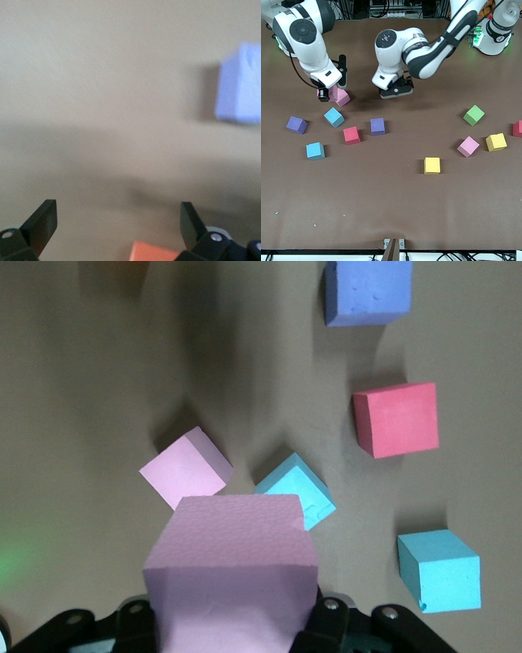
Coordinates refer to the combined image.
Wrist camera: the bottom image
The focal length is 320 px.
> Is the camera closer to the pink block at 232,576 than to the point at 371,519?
yes
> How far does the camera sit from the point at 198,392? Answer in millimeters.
342 millimeters
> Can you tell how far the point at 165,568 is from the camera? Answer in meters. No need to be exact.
0.11 meters
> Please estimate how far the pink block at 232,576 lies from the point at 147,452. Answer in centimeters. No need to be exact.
28 centimeters
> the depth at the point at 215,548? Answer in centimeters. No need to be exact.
12 centimeters
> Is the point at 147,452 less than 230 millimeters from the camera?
no
